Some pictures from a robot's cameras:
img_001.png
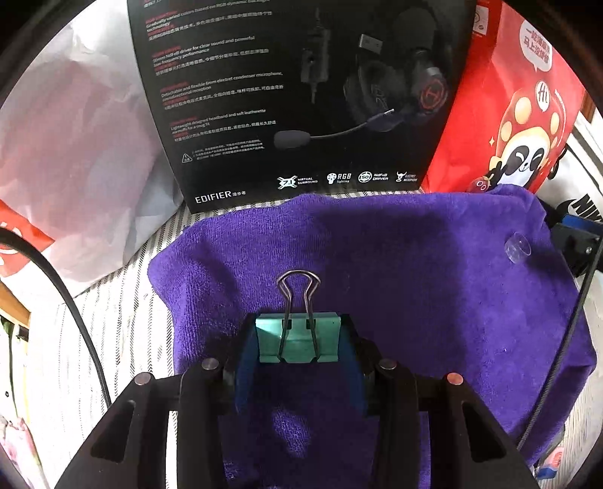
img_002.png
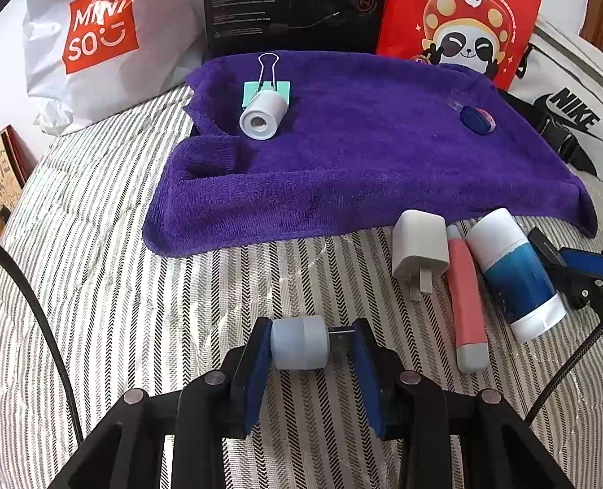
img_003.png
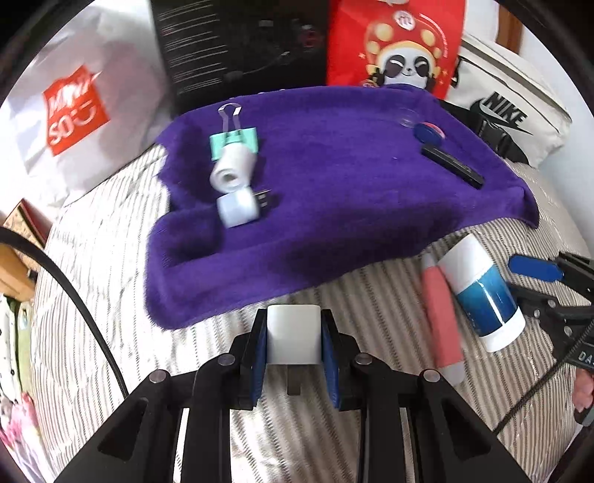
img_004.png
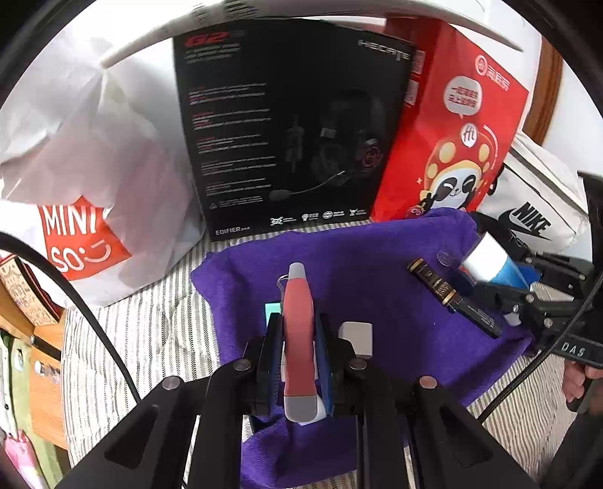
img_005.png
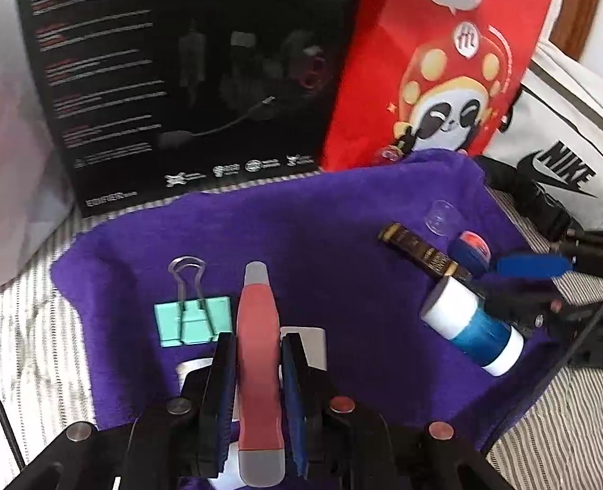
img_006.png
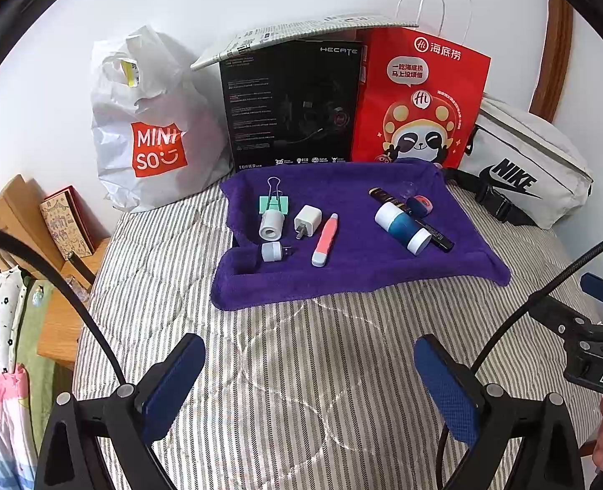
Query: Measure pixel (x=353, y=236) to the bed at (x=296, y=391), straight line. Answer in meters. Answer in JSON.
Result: {"estimate_m": 0.206}
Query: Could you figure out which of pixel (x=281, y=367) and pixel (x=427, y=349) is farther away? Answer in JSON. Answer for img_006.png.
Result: {"estimate": "pixel (x=281, y=367)"}
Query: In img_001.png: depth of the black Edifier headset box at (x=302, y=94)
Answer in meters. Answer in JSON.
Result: {"estimate_m": 0.109}
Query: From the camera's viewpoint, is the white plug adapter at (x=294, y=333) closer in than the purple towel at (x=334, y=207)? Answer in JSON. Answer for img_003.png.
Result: {"estimate": true}
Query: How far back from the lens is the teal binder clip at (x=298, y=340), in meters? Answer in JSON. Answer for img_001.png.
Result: {"estimate_m": 0.106}
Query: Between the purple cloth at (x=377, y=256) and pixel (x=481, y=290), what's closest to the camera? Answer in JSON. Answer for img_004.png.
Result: {"estimate": "pixel (x=481, y=290)"}
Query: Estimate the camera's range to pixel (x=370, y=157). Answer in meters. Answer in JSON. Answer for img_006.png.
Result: {"estimate_m": 0.420}
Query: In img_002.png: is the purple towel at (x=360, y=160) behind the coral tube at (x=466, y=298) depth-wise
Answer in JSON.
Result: {"estimate": true}
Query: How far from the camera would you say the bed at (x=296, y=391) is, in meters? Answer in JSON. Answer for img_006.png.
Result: {"estimate_m": 0.216}
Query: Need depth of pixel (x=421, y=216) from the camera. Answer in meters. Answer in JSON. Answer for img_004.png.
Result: {"estimate_m": 0.284}
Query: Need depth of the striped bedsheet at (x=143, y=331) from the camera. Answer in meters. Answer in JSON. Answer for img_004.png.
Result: {"estimate_m": 0.192}
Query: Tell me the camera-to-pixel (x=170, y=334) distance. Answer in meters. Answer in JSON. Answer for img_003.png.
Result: {"estimate_m": 0.125}
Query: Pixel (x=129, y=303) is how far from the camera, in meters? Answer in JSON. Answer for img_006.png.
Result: {"estimate_m": 0.278}
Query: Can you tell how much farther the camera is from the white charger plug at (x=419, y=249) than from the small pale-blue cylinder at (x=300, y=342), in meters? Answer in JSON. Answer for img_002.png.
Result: {"estimate_m": 0.020}
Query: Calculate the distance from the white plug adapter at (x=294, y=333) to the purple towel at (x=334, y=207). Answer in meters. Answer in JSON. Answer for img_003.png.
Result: {"estimate_m": 0.097}
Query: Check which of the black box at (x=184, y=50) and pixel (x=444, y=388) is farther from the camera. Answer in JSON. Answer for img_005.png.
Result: {"estimate": "pixel (x=444, y=388)"}
